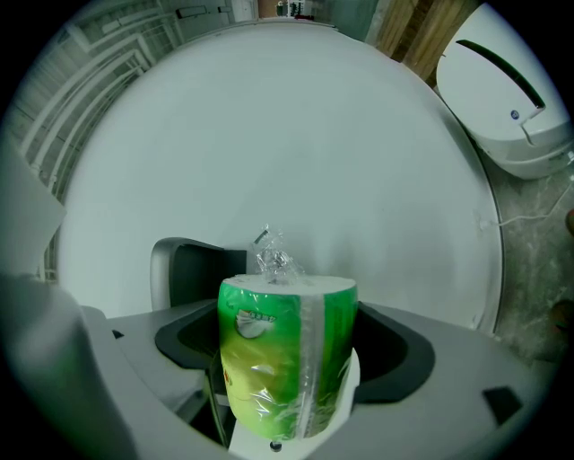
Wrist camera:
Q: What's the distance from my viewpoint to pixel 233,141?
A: 0.197 meters
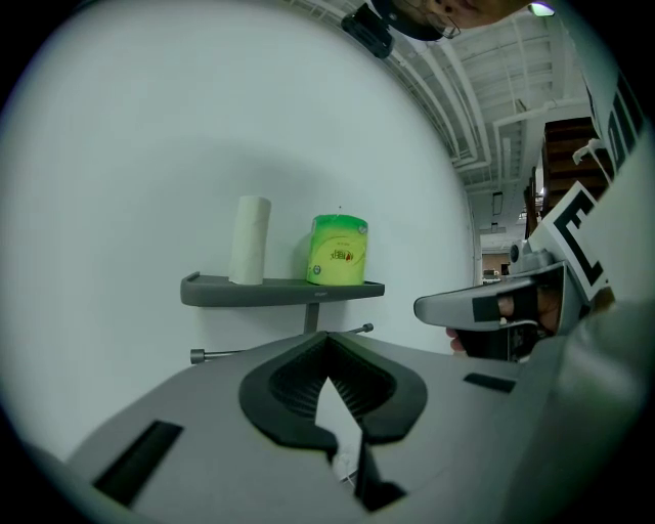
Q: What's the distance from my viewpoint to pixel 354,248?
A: 0.218 meters
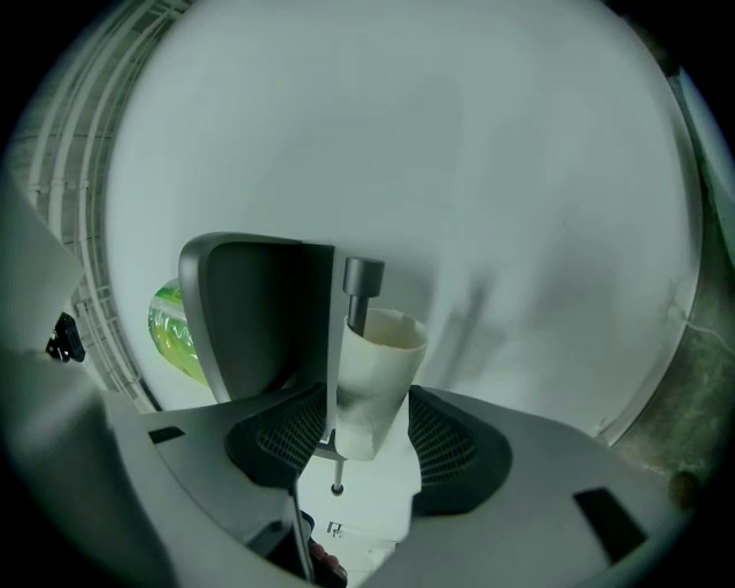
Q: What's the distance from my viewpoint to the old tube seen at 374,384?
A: 0.067 meters
